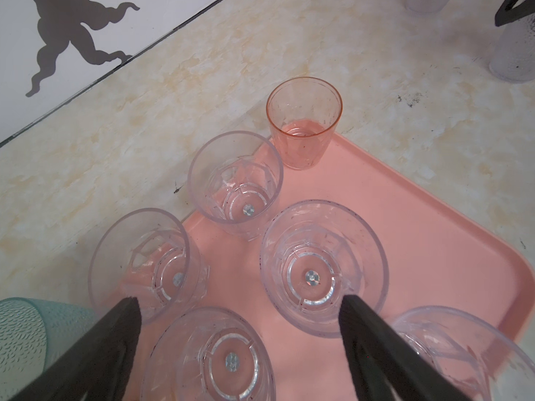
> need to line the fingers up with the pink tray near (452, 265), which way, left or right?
right
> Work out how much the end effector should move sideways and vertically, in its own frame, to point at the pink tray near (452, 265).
right 20.1cm / down 8.6cm
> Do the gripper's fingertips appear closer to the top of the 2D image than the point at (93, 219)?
no
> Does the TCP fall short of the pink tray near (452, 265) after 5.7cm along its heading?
yes
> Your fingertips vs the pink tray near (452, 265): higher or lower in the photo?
lower
